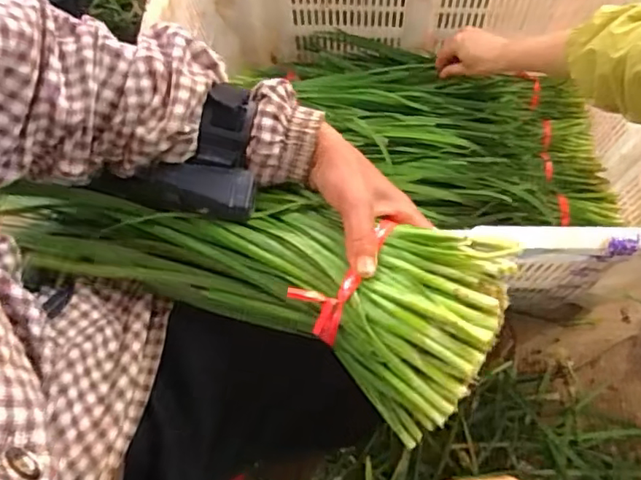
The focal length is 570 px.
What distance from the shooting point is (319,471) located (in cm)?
79.5

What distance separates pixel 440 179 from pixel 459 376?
42.8 centimetres

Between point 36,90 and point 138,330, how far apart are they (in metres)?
0.175

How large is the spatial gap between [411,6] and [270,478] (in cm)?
70.3

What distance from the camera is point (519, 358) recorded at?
83.5cm

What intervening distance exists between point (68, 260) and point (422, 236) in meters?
0.252

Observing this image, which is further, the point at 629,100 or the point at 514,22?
the point at 514,22

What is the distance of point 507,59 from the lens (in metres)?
0.722

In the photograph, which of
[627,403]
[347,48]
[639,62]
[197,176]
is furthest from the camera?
[347,48]

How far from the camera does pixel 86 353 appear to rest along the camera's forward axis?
400 mm

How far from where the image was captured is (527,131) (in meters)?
0.796

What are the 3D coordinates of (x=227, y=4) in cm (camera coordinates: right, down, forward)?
(-13.4, -34.6, 83.2)

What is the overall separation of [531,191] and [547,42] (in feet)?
0.620

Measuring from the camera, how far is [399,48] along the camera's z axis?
0.905 m

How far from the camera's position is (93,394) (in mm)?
394

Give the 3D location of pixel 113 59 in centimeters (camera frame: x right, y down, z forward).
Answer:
(-13.6, -12.0, 38.5)

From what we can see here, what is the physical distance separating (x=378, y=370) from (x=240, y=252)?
0.411 feet

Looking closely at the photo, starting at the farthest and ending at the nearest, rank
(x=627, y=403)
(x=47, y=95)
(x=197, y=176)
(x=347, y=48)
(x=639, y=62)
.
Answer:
(x=347, y=48) → (x=627, y=403) → (x=639, y=62) → (x=197, y=176) → (x=47, y=95)

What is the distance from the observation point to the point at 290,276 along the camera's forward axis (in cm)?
39.2

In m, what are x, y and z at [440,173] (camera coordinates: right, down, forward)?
(0.160, -0.089, 0.742)

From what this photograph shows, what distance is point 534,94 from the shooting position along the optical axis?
0.831m

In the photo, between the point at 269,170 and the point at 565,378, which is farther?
the point at 565,378

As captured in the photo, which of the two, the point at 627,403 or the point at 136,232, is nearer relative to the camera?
the point at 136,232
